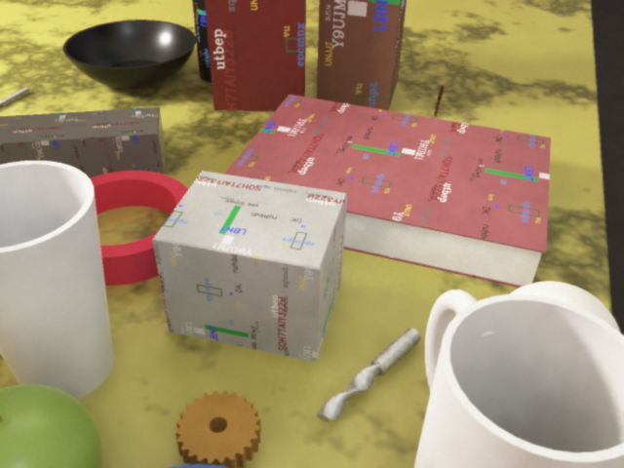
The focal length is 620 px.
Question: Which is more close to camera, the cup at pixel (52, 279) or the book at pixel (415, 184)? Use a full sentence.
Answer: From the camera's viewpoint, the closer of the cup at pixel (52, 279) and the book at pixel (415, 184) is the cup.

Question: Estimate how far the point at (401, 458) lies from the point at (7, 292) in the physical scene. Use a full sentence.
Answer: Taking depth into account, the point at (7, 292) and the point at (401, 458) are 8 in apart.

Question: Say the depth of the gear at pixel (214, 419). Use a full sentence.
Answer: The gear at pixel (214, 419) is at a depth of 12 in.

